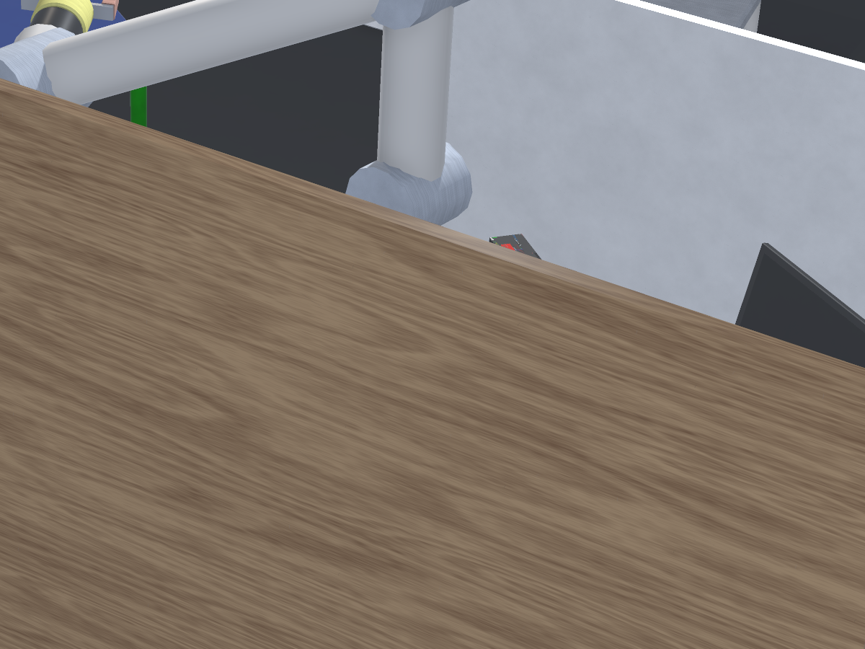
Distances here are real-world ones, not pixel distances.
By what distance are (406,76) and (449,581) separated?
746 millimetres

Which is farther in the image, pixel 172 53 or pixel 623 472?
pixel 172 53

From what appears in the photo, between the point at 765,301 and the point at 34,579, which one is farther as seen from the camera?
the point at 765,301

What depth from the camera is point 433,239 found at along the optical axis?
2088 millimetres

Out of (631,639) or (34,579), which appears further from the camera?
(34,579)

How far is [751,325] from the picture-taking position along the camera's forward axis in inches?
110.94

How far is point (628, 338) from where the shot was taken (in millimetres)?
2024

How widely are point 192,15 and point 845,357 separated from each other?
2.710 feet

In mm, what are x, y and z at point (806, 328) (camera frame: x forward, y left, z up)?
(2736, -416, -4)

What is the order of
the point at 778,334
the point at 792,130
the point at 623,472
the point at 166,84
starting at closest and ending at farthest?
the point at 623,472
the point at 778,334
the point at 792,130
the point at 166,84

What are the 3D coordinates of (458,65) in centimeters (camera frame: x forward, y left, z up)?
(342.6, -3.6, 36.1)

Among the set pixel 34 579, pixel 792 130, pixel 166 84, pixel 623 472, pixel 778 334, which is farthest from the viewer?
pixel 166 84

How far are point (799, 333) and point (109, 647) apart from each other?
0.836 metres

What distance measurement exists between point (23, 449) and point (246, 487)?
279 millimetres

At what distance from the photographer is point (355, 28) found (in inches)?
211.46

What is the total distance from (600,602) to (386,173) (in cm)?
81.8

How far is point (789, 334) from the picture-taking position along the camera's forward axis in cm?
276.1

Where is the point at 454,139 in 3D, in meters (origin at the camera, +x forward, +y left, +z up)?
(3.483, -0.031, 0.262)

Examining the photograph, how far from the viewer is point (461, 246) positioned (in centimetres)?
207.5

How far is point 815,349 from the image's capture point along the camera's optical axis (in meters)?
2.723

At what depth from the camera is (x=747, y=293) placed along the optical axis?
9.265 ft

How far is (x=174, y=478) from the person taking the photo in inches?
93.73

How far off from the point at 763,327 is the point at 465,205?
38.6 centimetres
